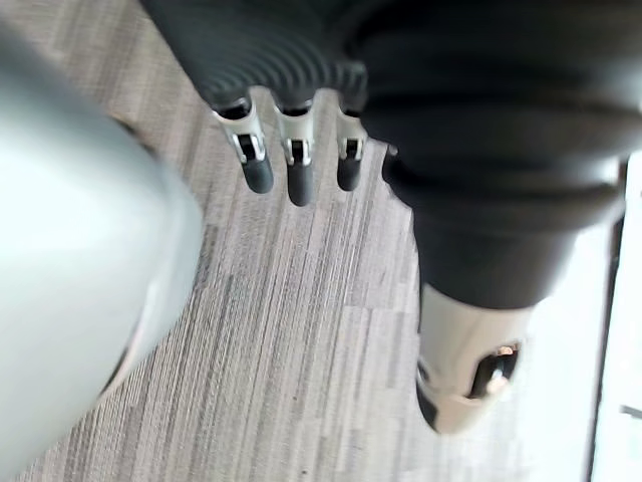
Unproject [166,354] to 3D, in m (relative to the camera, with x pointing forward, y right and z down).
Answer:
(0.532, -0.288, 0.186)

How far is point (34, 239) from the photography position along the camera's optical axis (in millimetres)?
101

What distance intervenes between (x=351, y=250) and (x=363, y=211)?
10.7 centimetres

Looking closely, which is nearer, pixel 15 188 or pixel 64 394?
pixel 15 188

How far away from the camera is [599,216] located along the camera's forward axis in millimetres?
54

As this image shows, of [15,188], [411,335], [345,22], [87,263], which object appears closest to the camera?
[345,22]

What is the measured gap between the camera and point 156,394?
52.7 cm

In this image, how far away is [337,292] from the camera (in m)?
0.74

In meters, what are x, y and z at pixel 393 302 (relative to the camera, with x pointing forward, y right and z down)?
(0.860, 0.181, 0.153)

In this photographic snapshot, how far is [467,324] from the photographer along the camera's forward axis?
0.222 ft

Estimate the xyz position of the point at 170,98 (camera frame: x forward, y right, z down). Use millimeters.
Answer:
(515, -270, -253)

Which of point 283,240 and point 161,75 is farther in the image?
point 283,240

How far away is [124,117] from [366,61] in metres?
0.56

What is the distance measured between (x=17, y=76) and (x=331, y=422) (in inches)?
32.20

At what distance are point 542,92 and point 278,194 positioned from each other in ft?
2.03

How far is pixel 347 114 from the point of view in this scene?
0.13m

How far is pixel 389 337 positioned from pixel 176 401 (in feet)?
1.79

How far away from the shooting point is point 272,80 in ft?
0.31

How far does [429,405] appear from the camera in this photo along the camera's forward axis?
3.32 inches

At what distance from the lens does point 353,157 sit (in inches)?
6.21

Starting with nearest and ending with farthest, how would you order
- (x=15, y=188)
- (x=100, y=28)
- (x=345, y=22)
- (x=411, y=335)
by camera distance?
(x=345, y=22)
(x=15, y=188)
(x=100, y=28)
(x=411, y=335)

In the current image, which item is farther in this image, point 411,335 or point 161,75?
point 411,335

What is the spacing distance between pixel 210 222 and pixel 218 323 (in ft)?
0.64
